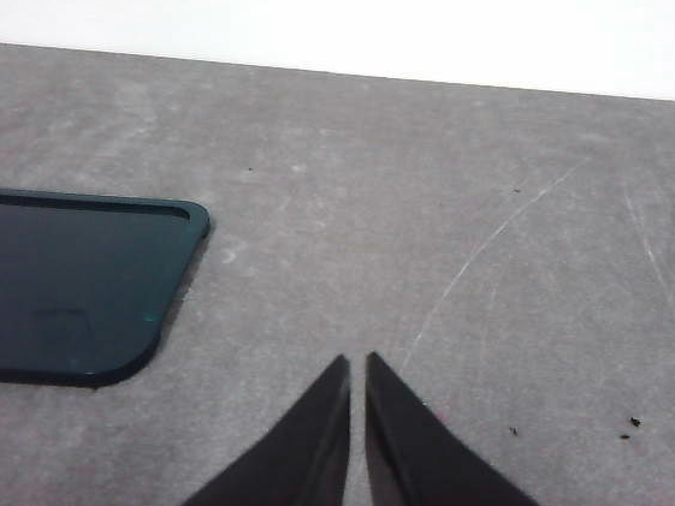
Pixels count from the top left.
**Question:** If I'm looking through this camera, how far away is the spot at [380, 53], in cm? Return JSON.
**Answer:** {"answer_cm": 67.3}

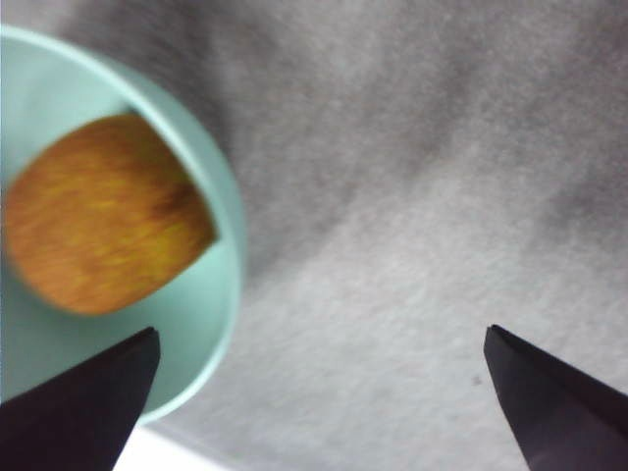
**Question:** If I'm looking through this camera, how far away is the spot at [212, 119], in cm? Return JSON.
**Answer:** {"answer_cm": 15.7}

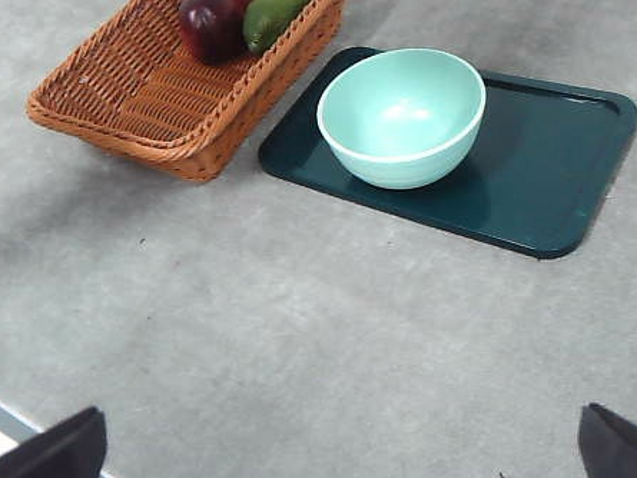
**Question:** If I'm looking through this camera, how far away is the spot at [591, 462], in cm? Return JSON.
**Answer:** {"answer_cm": 11.4}

